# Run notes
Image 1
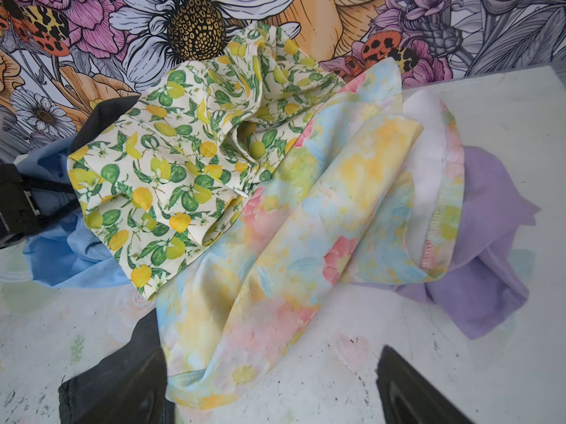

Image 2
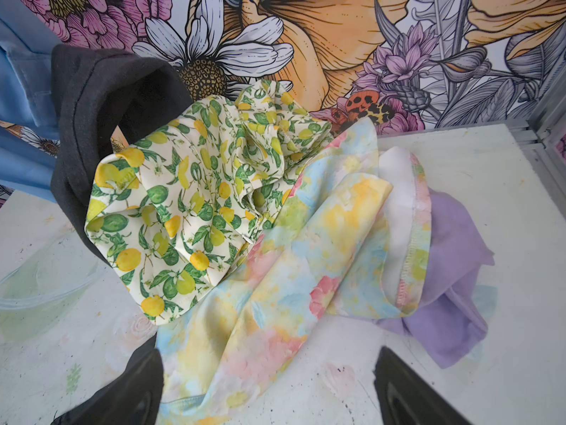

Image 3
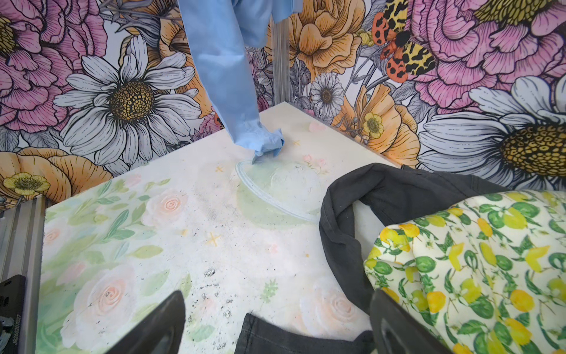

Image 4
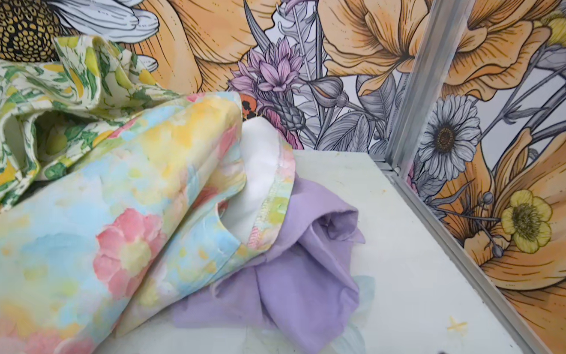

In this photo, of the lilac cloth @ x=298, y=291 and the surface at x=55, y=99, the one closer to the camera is the lilac cloth @ x=298, y=291.
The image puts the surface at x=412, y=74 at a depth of forty-eight centimetres.
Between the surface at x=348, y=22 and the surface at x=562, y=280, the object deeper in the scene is the surface at x=348, y=22.
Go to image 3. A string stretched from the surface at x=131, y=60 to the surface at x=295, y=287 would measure fifty-six centimetres.
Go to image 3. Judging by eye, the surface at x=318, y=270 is thirty-three centimetres from the camera.
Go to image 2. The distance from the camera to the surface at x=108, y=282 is thirty-eight centimetres.
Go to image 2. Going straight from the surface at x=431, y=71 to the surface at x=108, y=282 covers sixty-two centimetres.
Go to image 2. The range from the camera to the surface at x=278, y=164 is thirty centimetres.
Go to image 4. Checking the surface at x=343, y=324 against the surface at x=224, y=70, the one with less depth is the surface at x=343, y=324.
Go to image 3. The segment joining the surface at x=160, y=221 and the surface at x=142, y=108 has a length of twenty-nine centimetres.
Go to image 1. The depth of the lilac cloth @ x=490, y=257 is nineteen centimetres.
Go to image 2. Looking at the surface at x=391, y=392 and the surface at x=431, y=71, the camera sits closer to the surface at x=391, y=392.
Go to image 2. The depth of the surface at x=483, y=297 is twenty-nine centimetres.
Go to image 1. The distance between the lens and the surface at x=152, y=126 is twenty-eight centimetres.
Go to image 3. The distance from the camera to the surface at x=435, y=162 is forty-three centimetres.
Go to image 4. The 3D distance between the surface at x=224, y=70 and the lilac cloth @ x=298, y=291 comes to thirty-five centimetres.
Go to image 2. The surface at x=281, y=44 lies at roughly thirty-seven centimetres from the camera.
